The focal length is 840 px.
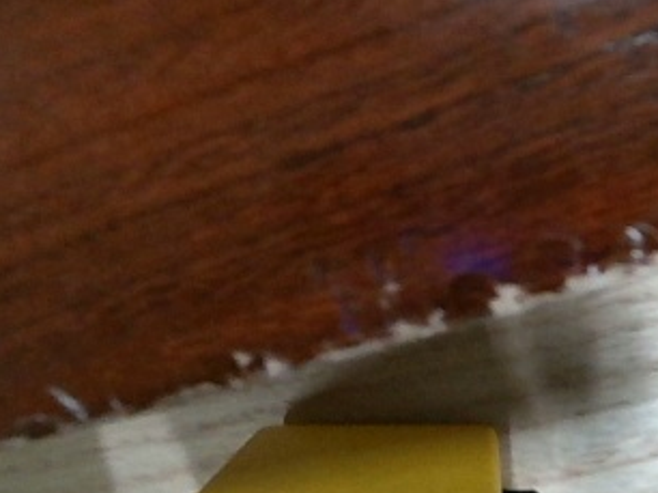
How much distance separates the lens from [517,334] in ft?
0.546

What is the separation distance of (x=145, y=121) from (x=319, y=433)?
0.299ft

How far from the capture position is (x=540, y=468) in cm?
16.7

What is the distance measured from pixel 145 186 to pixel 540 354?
10.2cm

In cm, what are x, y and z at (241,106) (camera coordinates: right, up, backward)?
(-0.9, 1.4, -8.6)

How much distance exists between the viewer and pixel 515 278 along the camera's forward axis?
80 millimetres

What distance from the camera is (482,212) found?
81 millimetres

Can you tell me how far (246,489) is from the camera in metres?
0.137

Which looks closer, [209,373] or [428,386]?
[209,373]

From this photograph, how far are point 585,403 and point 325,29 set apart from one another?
0.360ft

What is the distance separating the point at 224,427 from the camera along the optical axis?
184mm

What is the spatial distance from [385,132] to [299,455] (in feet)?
0.280

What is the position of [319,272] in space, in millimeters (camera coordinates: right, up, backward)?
(-1, -3, -85)

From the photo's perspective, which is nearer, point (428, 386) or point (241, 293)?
point (241, 293)

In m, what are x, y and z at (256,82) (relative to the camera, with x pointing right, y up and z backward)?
(-0.007, 0.017, -0.086)

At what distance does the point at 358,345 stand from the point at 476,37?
3.3 cm

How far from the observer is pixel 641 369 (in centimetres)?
16.1

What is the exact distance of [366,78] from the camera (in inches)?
3.27

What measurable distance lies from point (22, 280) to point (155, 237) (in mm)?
16

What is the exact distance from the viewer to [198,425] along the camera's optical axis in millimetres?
186
